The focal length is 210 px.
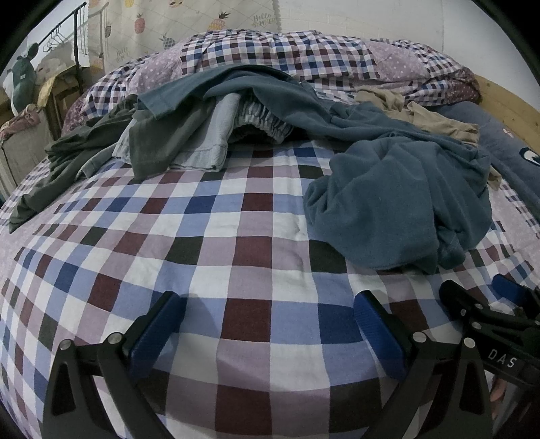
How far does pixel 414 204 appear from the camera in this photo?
0.309ft

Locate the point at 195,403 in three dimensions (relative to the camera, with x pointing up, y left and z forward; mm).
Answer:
(-74, 31, 65)

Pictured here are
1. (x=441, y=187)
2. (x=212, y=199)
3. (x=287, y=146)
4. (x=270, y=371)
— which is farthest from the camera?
(x=287, y=146)

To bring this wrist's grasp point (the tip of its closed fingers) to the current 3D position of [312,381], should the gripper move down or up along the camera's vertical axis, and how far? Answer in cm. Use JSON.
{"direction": "down", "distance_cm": 3.0}

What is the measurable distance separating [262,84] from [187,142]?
10.7cm

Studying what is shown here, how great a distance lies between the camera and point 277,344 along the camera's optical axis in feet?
0.288

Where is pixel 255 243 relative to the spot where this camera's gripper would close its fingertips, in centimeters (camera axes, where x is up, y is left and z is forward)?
(2.9, 0.7, 0.7)

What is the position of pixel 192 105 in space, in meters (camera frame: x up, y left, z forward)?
(0.153, 0.088, 0.202)

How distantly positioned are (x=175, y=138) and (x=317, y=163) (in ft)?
0.539

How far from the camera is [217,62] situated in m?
0.467

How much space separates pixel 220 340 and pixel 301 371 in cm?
4.1

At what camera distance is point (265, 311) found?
0.334 feet

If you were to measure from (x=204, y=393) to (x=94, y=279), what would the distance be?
4.45 inches

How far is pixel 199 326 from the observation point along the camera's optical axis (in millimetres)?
96

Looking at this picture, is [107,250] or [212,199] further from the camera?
[212,199]

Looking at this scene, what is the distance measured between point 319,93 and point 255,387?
2.104 feet

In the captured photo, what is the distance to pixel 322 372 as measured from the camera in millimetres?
76

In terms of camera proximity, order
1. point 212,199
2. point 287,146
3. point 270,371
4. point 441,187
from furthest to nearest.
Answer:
point 287,146, point 212,199, point 441,187, point 270,371

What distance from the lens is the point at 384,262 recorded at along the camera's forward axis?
0.108 metres

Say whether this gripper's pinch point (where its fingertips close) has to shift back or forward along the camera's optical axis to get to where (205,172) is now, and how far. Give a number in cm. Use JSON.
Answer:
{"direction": "forward", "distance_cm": 7.8}

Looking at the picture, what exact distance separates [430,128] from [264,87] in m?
0.369

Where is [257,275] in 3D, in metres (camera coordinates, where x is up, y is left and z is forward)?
(-0.024, 0.005, 0.119)

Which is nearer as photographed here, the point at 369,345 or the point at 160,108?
the point at 369,345

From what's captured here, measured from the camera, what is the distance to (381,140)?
0.472ft

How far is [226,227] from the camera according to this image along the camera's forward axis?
0.149 metres

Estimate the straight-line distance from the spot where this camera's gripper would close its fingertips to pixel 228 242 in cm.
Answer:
3.9
